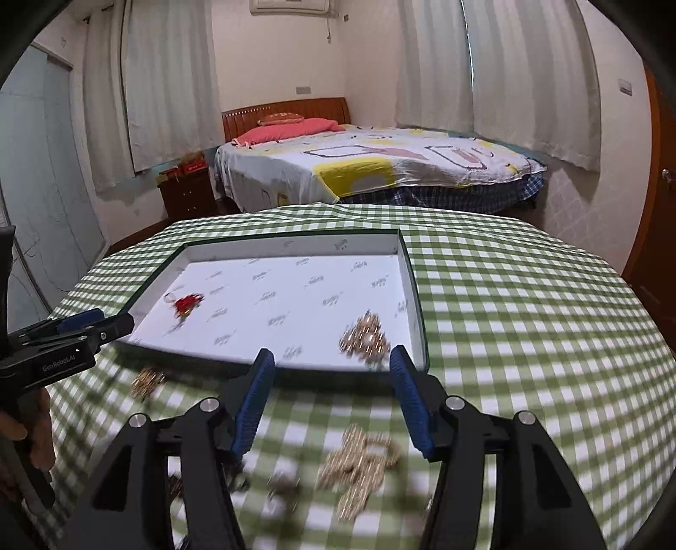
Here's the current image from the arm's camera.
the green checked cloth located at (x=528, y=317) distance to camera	21.9 cm.
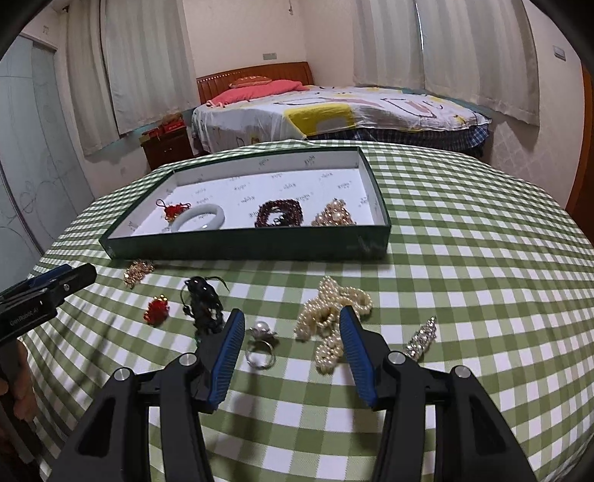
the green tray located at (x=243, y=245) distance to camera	19.5 cm.
